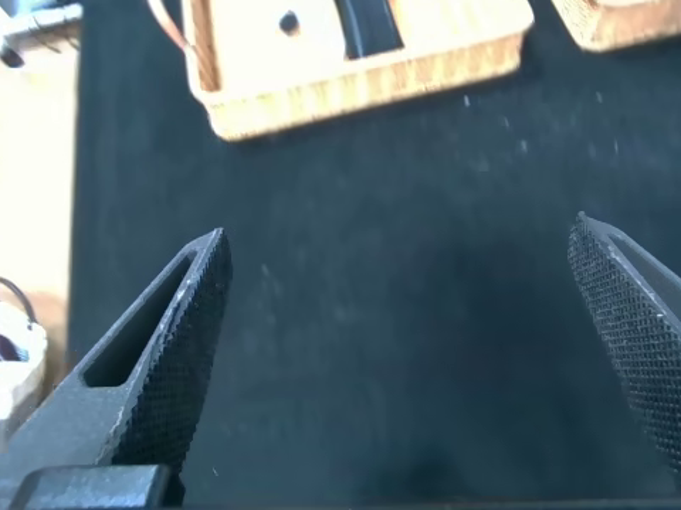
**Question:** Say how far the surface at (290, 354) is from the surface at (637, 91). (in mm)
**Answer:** Around 513 mm.

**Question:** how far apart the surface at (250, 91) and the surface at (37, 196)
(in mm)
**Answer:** Around 1223 mm.

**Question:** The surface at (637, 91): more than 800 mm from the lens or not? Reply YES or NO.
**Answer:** NO.

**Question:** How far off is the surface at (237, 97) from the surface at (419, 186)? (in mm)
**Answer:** Around 225 mm.

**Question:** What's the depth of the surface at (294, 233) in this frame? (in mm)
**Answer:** Around 510 mm.

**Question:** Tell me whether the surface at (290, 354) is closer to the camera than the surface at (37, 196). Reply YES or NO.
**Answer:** YES.

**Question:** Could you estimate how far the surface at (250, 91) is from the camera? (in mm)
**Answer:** Around 514 mm.

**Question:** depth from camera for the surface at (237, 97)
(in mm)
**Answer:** Around 513 mm.

